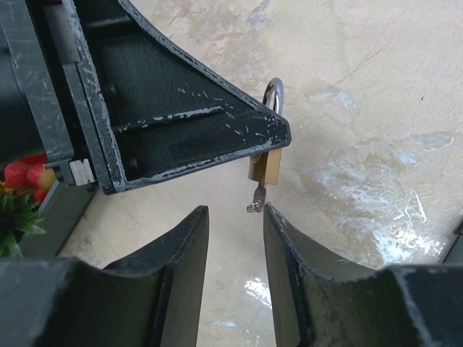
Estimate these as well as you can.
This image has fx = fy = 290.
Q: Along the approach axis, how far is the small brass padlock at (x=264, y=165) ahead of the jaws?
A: 1.5 centimeters.
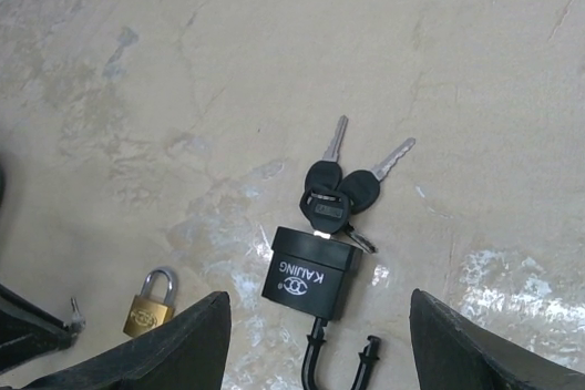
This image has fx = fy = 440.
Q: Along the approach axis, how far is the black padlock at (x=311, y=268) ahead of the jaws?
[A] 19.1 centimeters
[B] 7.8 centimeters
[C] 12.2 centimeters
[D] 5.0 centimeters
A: [B] 7.8 centimeters
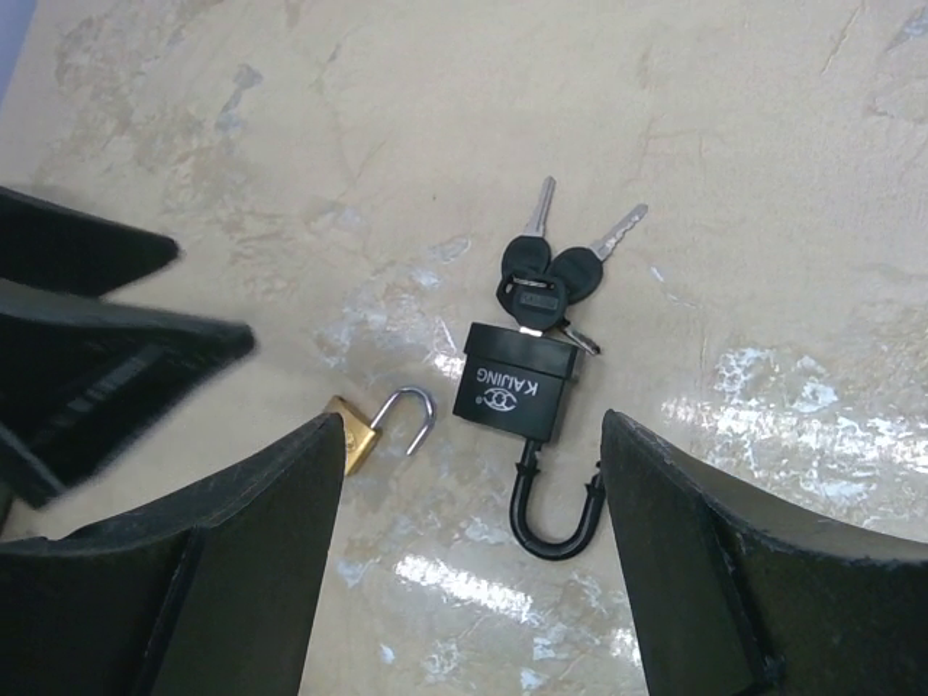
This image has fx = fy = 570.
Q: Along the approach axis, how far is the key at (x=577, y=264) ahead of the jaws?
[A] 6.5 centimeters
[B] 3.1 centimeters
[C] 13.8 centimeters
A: [C] 13.8 centimeters
